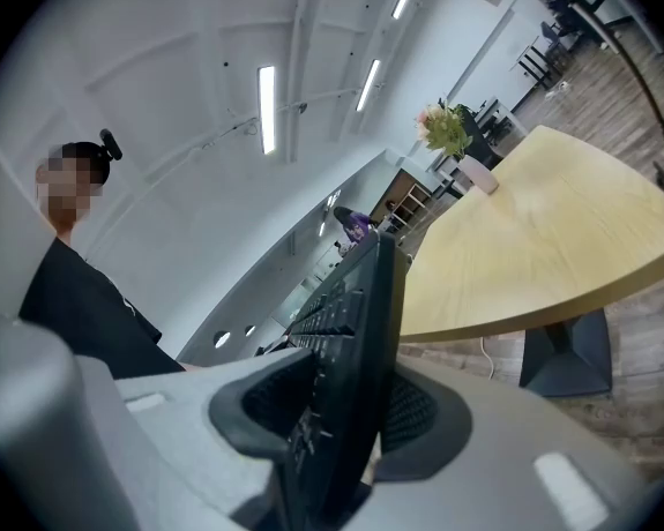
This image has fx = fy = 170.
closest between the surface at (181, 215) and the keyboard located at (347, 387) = keyboard located at (347, 387)
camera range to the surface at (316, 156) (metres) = 4.30
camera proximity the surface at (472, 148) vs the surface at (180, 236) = surface at (472, 148)
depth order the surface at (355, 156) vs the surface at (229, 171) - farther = surface at (355, 156)
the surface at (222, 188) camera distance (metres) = 2.93
